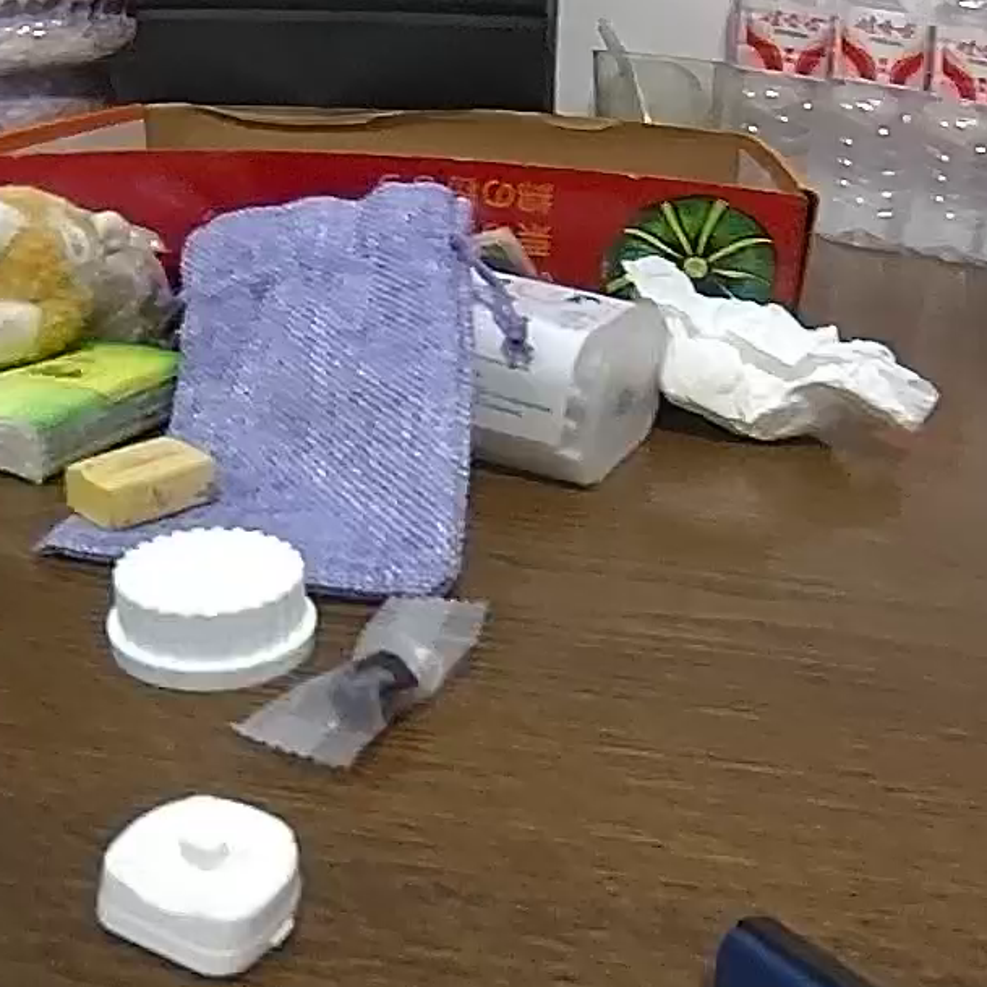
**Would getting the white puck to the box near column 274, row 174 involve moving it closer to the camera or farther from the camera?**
farther

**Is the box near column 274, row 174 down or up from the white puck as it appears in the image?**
up

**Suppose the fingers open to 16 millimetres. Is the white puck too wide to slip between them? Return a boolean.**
True

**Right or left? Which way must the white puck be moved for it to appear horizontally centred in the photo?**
right

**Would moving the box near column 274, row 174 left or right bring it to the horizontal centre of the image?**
right

